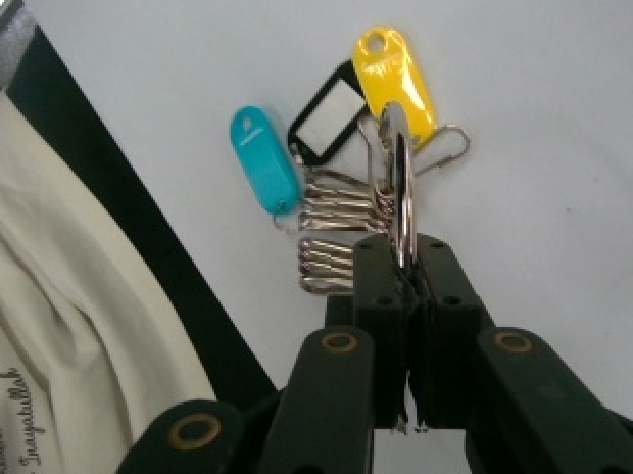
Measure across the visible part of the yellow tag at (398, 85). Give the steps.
Physical size ≈ 2.1 cm
Edges: (366, 98), (419, 77)
Size in pixels = sqrt((419 - 366)^2 + (98 - 77)^2) = 57 px
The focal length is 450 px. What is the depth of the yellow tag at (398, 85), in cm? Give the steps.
Depth = focal length * physical size / size in pixels = 450 * 2.1 / 57 = 16.6 cm
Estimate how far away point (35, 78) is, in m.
0.301
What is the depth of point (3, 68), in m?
1.053
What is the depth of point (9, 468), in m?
0.265
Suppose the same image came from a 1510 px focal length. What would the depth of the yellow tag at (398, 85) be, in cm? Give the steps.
Depth = focal length * physical size / size in pixels = 1510 * 2.1 / 57 = 55.6 cm
